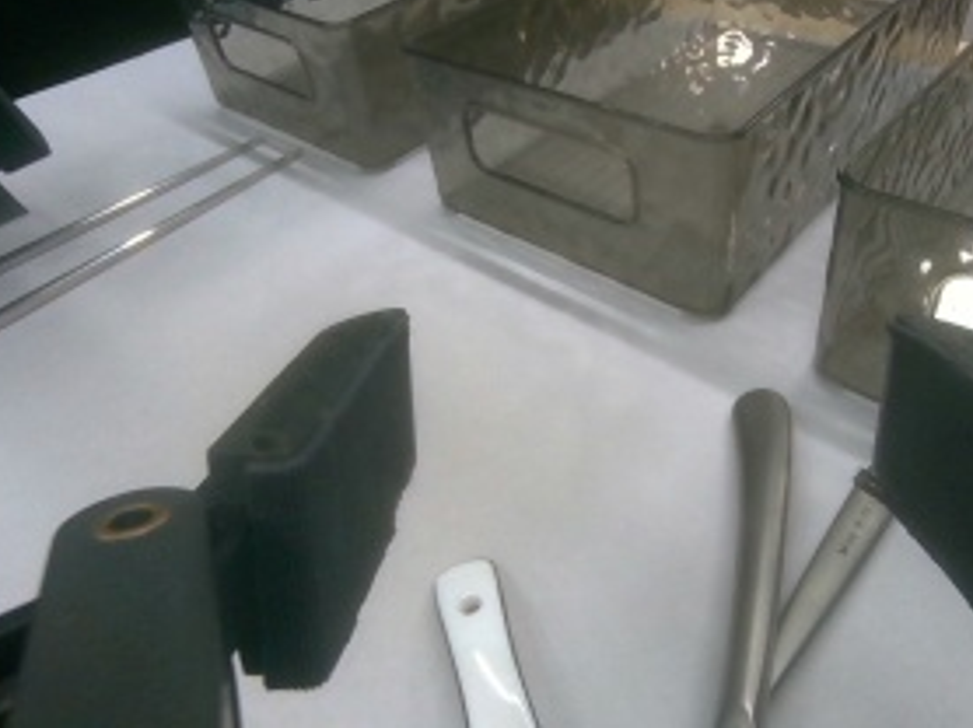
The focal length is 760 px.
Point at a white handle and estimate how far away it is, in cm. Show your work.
Position in the image: (470, 610)
Edge pixels: (453, 657), (507, 642)
Size in pixels = sqrt((507 - 453)**2 + (657 - 642)**2) = 56 px
Actual size ~ 1.4 cm
Depth = focal length * actual size / size in pixels = 760 * 1.4 / 56 = 19.0 cm
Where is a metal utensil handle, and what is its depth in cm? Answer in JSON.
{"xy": [761, 411], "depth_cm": 24.1}
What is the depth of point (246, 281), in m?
0.32
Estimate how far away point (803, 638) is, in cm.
19.0
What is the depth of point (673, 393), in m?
0.26
